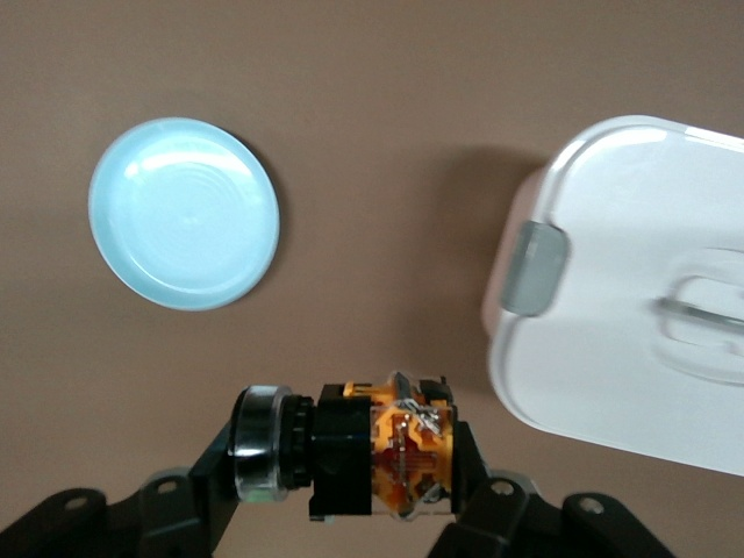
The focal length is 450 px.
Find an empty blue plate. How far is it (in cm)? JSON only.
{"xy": [184, 213], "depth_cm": 44.7}
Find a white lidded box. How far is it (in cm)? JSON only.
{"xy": [628, 292], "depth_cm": 31.6}
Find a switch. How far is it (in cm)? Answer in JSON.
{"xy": [401, 449], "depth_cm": 13.1}
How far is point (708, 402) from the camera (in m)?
0.33
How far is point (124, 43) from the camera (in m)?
0.42
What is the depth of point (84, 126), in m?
0.44
